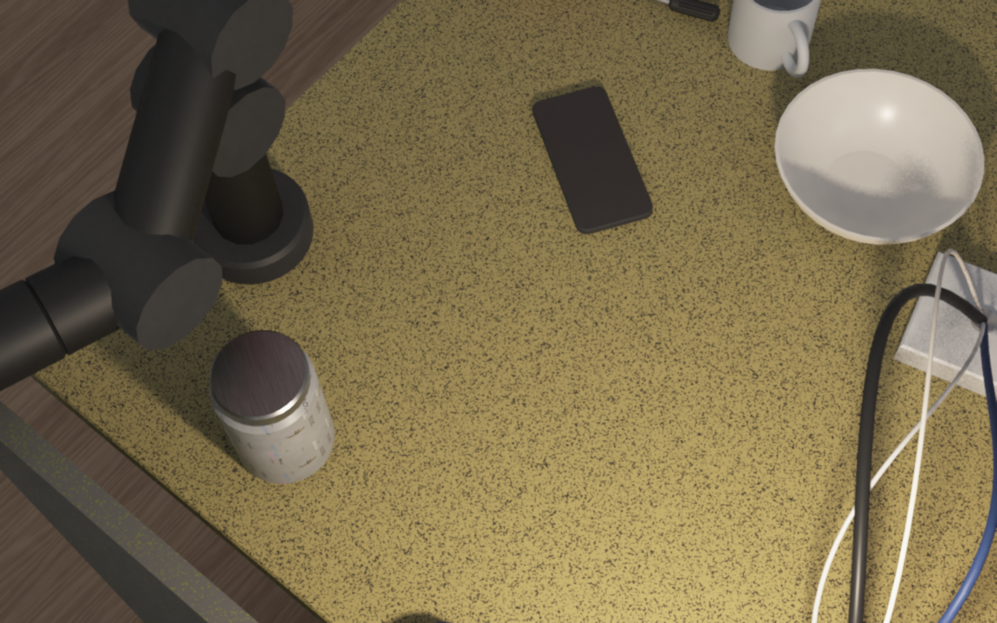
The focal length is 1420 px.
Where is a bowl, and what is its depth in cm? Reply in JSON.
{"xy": [878, 156], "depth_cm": 125.7}
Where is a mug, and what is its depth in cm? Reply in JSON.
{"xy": [773, 33], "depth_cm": 126.2}
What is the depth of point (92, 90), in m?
2.390
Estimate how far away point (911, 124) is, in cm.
124.9
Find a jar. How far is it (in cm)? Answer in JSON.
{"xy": [272, 406], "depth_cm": 102.6}
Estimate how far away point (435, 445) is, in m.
1.146
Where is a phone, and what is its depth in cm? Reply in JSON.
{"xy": [592, 160], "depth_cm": 125.9}
